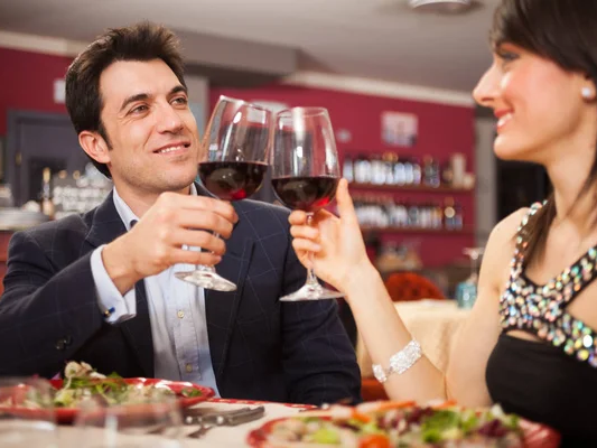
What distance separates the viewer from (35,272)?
1.87 m

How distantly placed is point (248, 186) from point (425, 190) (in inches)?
340

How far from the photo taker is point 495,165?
35.8 ft

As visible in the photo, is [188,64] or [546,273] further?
[188,64]

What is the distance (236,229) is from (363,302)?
0.74 meters

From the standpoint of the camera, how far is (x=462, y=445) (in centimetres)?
75

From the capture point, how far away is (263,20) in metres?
6.89

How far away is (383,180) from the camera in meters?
9.48

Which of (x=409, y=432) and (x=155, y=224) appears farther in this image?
(x=155, y=224)

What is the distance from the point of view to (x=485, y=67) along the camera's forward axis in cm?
843

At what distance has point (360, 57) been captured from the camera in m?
8.22

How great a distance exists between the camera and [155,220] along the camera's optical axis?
126cm

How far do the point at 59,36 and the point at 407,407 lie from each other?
7184mm

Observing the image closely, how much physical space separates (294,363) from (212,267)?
0.65 m

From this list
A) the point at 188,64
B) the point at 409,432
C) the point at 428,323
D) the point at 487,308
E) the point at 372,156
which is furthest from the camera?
the point at 372,156

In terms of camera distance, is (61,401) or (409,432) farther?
(61,401)

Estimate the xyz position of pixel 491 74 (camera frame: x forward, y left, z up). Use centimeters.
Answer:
(128, -33, 26)

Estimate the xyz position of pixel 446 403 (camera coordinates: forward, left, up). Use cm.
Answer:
(102, -20, -24)

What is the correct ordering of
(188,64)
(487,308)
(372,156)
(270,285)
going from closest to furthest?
(487,308) < (270,285) < (188,64) < (372,156)

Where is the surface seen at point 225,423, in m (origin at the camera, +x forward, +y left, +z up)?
(1.15, 0.11, -0.31)

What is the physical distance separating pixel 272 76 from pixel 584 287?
23.5 ft

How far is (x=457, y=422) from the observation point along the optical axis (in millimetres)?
886

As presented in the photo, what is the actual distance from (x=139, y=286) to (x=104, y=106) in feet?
1.76
